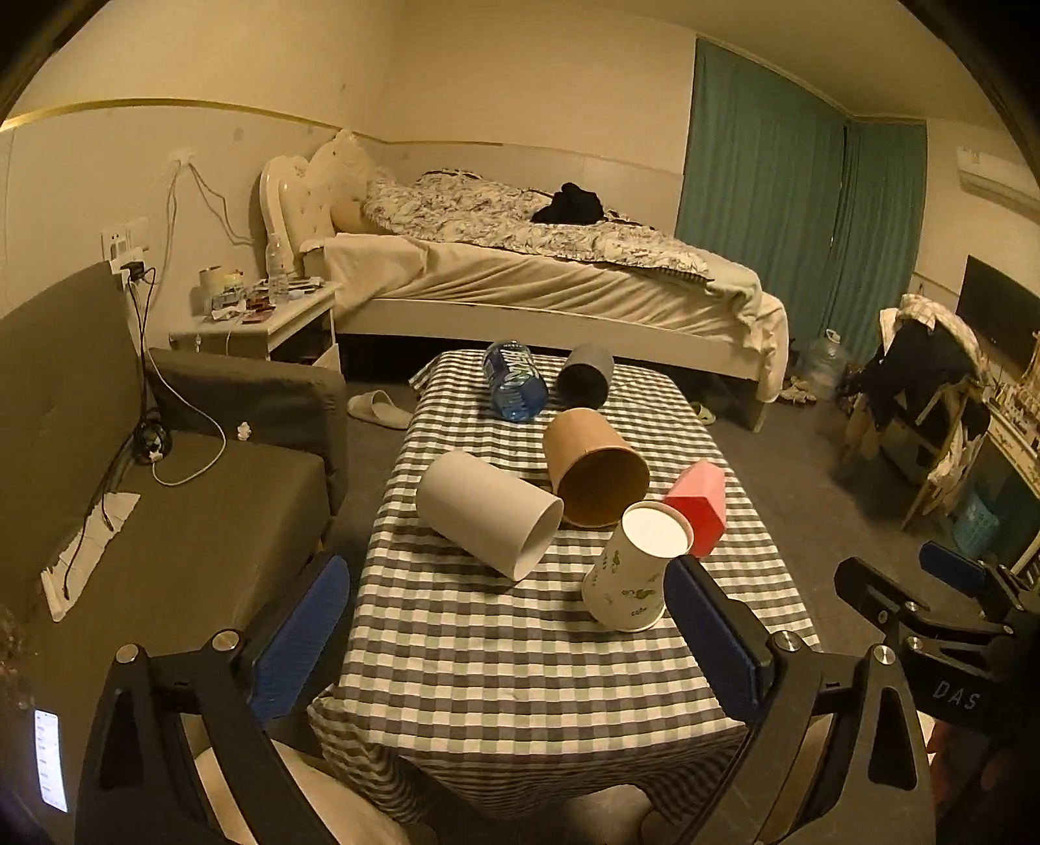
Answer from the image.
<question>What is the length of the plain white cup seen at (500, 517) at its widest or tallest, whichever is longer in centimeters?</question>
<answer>11.9 cm.</answer>
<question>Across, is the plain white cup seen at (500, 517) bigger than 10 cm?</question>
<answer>No.</answer>
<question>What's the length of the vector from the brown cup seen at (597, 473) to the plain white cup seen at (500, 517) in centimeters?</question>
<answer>15.5 cm.</answer>
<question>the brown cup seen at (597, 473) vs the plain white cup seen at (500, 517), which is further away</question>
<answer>The brown cup.</answer>
